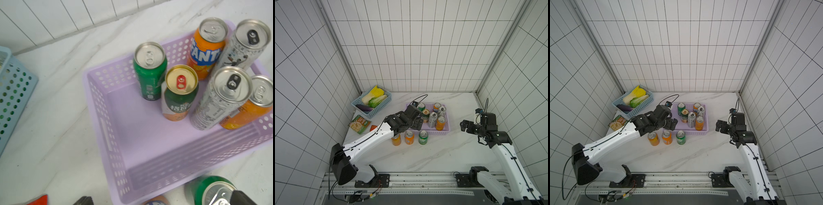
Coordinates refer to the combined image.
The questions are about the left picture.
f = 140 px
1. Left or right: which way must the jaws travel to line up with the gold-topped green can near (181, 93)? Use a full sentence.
The gold-topped green can near (181, 93) lies to the gripper's right.
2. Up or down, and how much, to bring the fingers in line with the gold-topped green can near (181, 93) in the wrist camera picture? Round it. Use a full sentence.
Relative to where the jaws point in the wrist view, the gold-topped green can near (181, 93) is 3 cm up.
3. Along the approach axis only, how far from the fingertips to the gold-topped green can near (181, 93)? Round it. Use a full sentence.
The gripper's remaining advance to be level with the gold-topped green can near (181, 93) is 15 cm.
